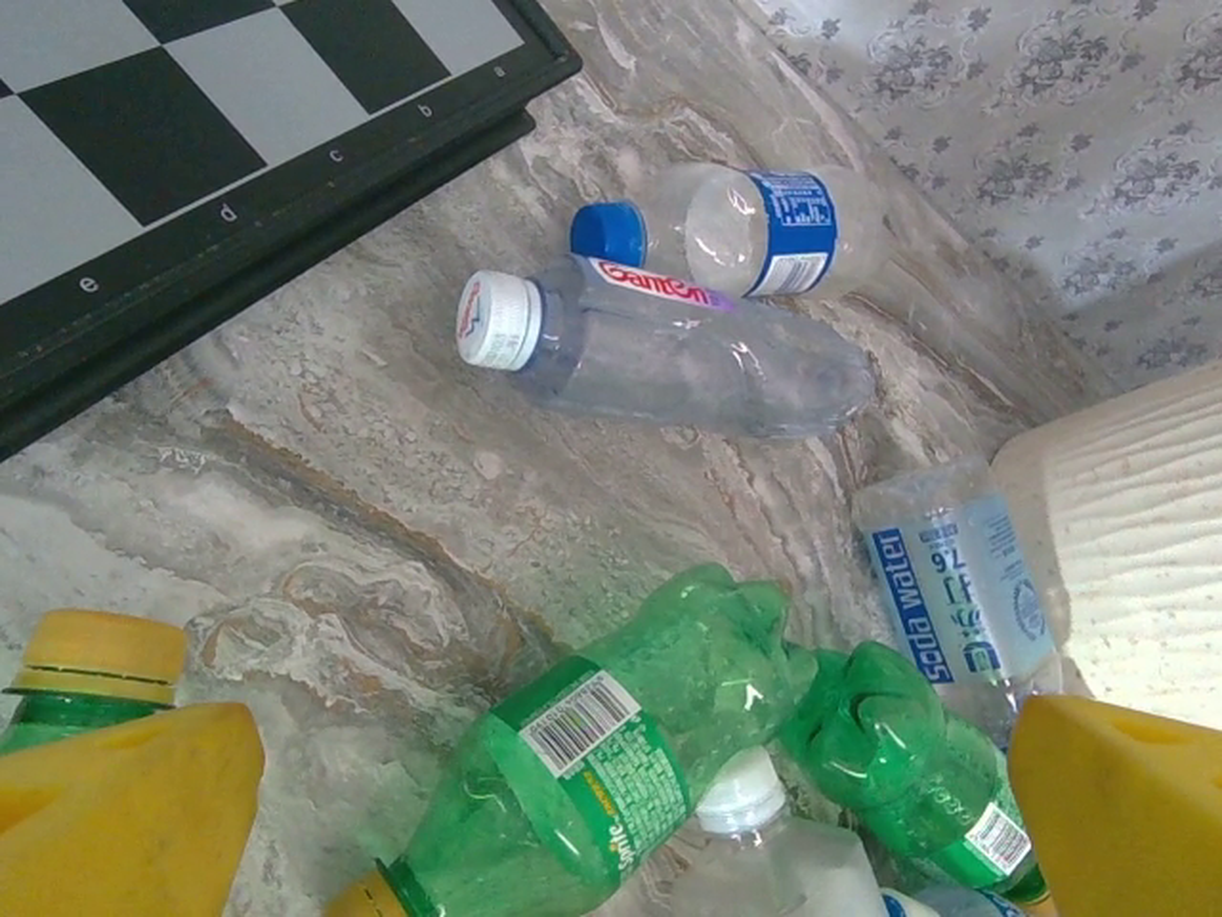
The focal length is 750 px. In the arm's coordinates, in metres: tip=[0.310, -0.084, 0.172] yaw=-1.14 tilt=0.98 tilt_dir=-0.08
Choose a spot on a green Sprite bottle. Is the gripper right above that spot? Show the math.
Green Sprite bottle: pixel (100, 669)
Going straight down, the gripper lands at: (308, 743)
Gap right in the image ≈ -0.055 m
Gap up in the image ≈ 0.013 m
Image right, in the arm's axes = (cos(yaw), sin(yaw)) = (cos(-1.14), sin(-1.14)) = (0.418, -0.909)
Image up, in the arm's axes = (-sin(yaw), cos(yaw)) = (0.909, 0.418)
Move = gap right · image right + gap up · image up = -0.055 · (0.418, -0.909) + 0.013 · (0.909, 0.418) = (-0.011, 0.055) m
Target = tip + move = (0.310, -0.084) + (-0.011, 0.055) = (0.299, -0.029) m
Distance to move = √((-0.011)² + 0.055²) = 0.056 m
Lined up (within 0.02 m)? 0.056 ≥ 0.02, so no
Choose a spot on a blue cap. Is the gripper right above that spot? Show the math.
Blue cap: pixel (608, 230)
Going straight down, the gripper lands at: (308, 743)
Gap right in the image ≈ 0.072 m
Gap up in the image ≈ 0.184 m
Image right, in the arm's axes = (cos(yaw), sin(yaw)) = (cos(-1.14), sin(-1.14)) = (0.418, -0.909)
Image up, in the arm's axes = (-sin(yaw), cos(yaw)) = (0.909, 0.418)
Move = gap right · image right + gap up · image up = 0.072 · (0.418, -0.909) + 0.184 · (0.909, 0.418) = (0.197, 0.011) m
Target = tip + move = (0.310, -0.084) + (0.197, 0.011) = (0.507, -0.073) m
Distance to move = √(0.197² + 0.011²) = 0.197 m
Lined up (within 0.02 m)? 0.197 ≥ 0.02, so no
